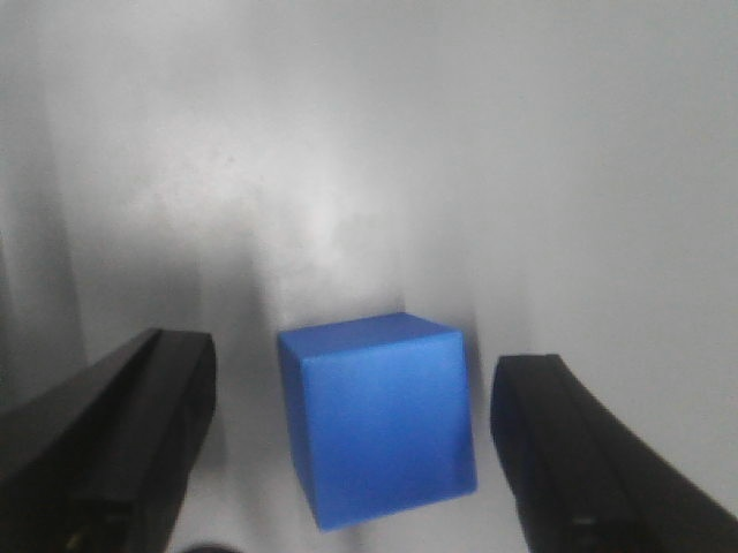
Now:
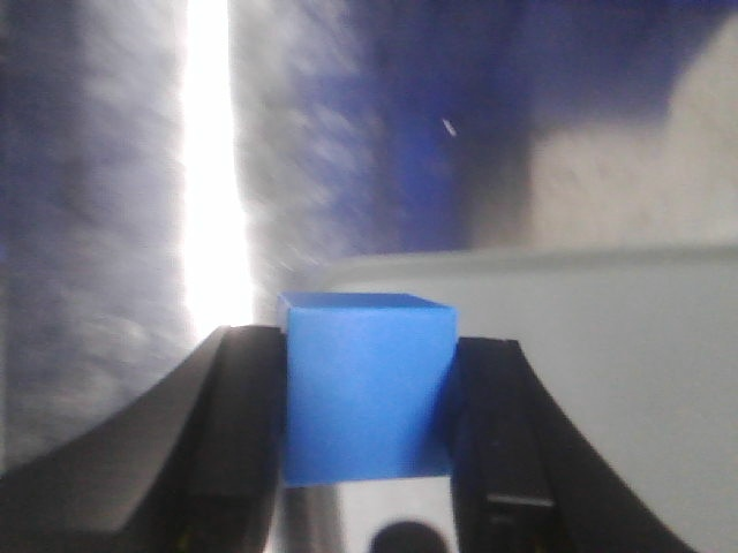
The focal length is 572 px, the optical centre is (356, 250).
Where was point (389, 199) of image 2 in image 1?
out of view
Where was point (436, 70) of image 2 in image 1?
out of view
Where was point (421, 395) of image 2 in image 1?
moved
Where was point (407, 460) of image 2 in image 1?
moved
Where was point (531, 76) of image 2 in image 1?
out of view
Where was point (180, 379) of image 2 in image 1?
on the gripper
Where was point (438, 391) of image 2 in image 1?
moved
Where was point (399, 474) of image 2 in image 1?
moved
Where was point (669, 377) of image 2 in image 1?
[715, 154]
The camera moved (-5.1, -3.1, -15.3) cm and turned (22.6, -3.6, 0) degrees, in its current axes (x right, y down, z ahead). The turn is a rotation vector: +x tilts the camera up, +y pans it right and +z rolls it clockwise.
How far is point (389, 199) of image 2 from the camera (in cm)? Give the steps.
In image 1: out of view, so can't triangulate
Estimated depth ≈ 32.9 cm
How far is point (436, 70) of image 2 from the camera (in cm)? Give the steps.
In image 1: out of view, so can't triangulate
Estimated depth ≈ 37.3 cm
